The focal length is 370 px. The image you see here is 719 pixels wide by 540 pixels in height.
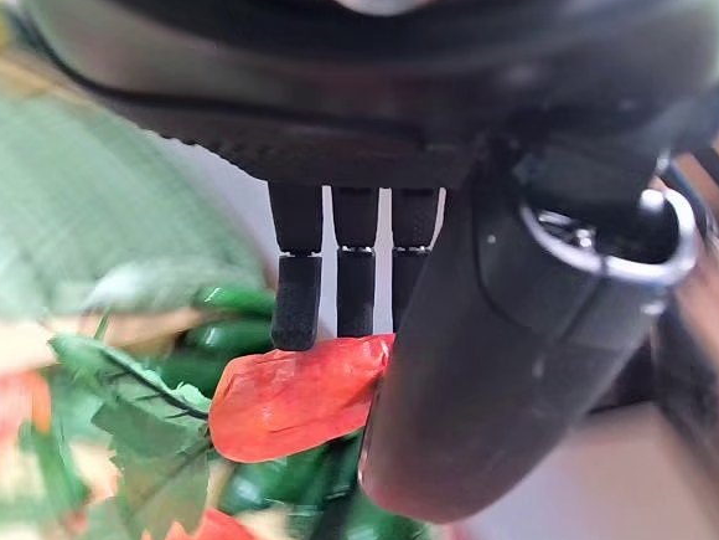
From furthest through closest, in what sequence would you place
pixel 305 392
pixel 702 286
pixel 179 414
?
pixel 702 286
pixel 179 414
pixel 305 392

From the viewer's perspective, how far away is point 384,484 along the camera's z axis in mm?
85

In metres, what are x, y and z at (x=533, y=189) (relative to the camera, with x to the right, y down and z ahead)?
(0.025, -0.012, 0.053)

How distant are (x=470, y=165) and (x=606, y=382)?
4.3 cm

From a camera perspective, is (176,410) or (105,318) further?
(105,318)

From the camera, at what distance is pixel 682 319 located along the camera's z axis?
31.5cm

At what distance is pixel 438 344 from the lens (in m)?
0.062

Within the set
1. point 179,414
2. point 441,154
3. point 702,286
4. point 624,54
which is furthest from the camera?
point 702,286

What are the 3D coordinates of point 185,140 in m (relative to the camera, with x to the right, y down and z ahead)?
(-0.031, -0.023, 0.071)

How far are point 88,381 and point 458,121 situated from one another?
19.9 cm

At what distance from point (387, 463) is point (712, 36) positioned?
8.8cm

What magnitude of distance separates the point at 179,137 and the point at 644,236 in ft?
0.254

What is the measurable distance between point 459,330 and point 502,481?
0.039 m

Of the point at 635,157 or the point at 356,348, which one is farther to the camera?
the point at 356,348

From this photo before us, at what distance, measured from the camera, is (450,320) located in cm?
5.9

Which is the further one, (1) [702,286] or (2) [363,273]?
(1) [702,286]

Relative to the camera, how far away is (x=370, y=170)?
8.0 centimetres

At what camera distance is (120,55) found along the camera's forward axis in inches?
1.99

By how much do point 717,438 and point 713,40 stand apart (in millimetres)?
498

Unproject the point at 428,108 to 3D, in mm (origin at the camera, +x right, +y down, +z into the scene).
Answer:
(10, -22, 52)

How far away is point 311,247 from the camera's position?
0.496 feet

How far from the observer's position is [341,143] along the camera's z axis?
0.062 meters

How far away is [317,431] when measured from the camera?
128 mm
